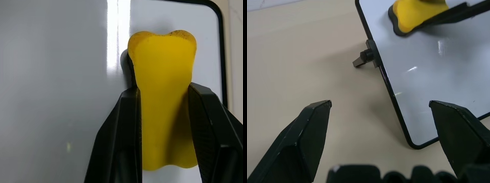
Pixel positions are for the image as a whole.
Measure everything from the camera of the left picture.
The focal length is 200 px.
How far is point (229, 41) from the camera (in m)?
0.136
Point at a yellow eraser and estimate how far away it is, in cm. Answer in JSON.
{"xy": [162, 59], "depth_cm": 9.5}
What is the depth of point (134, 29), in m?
0.115
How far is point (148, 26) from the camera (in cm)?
11.7
